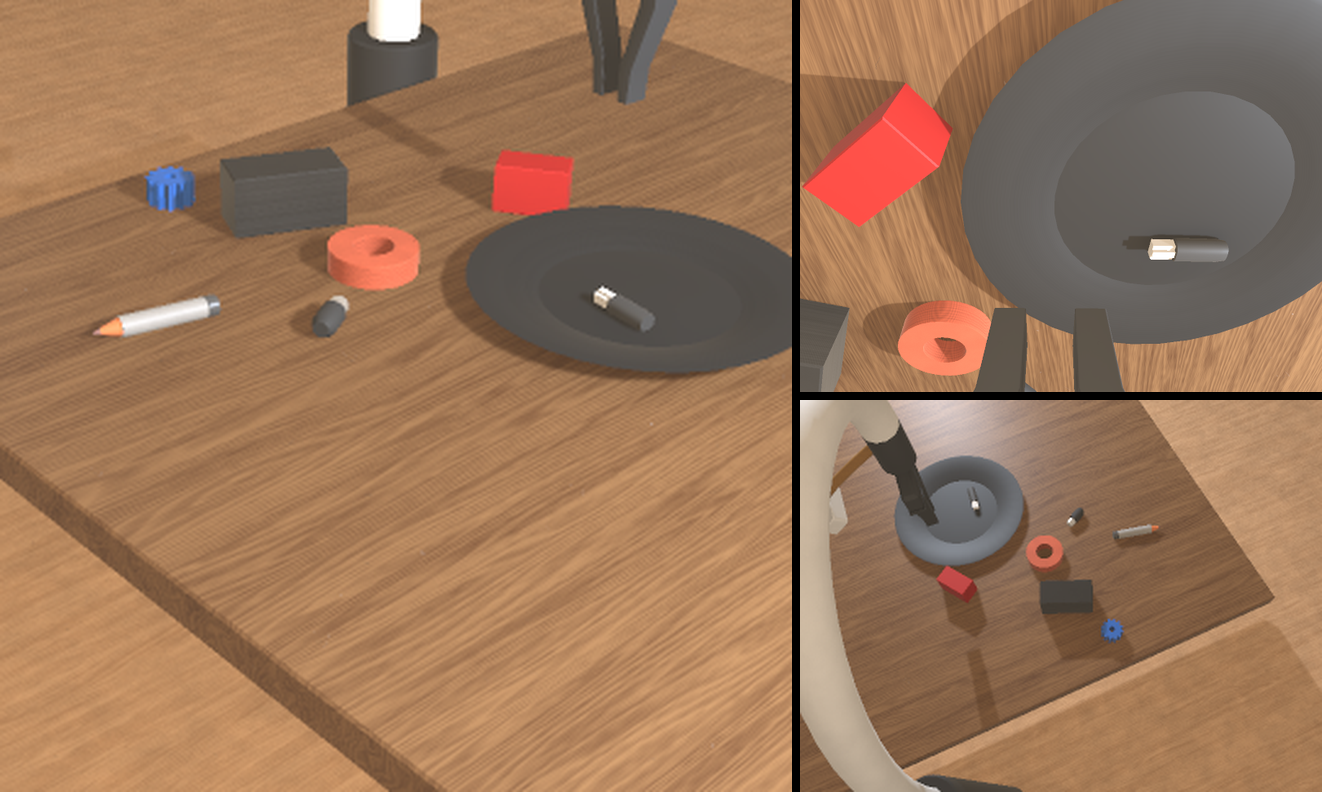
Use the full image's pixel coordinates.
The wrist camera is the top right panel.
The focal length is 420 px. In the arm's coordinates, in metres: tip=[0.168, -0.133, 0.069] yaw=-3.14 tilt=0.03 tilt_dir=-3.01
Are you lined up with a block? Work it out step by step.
Block: pixel (882, 156)
Where the gripper would land: (1045, 149)
Error right in the picture ≈ -0.075 m
Error up in the picture ≈ 0.014 m
Picture right, in the arm's axes = (cos(yaw), sin(yaw)) = (cos(-3.14), sin(-3.14)) = (-1.000, -0.002)
Picture up, in the arm's axes = (-sin(yaw), cos(yaw)) = (0.002, -1.000)
Move = error right × picture right + error up × picture up = -0.075 × (-1.000, -0.002) + 0.014 × (0.002, -1.000) = (0.075, -0.014) m
New position = tip + move = (0.168, -0.133) + (0.075, -0.014) = (0.243, -0.147) m
Length of the move = √(0.075² + (-0.014)²) = 0.076 m
Lined up (within 0.02 m)? 0.076 ≥ 0.02, so no
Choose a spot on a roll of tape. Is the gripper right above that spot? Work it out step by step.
Roll of tape: pixel (948, 325)
Where the gripper would land: (1045, 149)
Error right in the picture ≈ -0.069 m
Error up in the picture ≈ -0.137 m
Picture right, in the arm's axes = (cos(yaw), sin(yaw)) = (cos(-3.14), sin(-3.14)) = (-1.000, -0.002)
Picture up, in the arm's axes = (-sin(yaw), cos(yaw)) = (0.002, -1.000)
Move = error right × picture right + error up × picture up = -0.069 × (-1.000, -0.002) + (-0.137) × (0.002, -1.000) = (0.069, 0.137) m
New position = tip + move = (0.168, -0.133) + (0.069, 0.137) = (0.237, 0.004) m
Length of the move = √(0.069² + 0.137²) = 0.153 m
Lined up (within 0.02 m)? 0.153 ≥ 0.02, so no
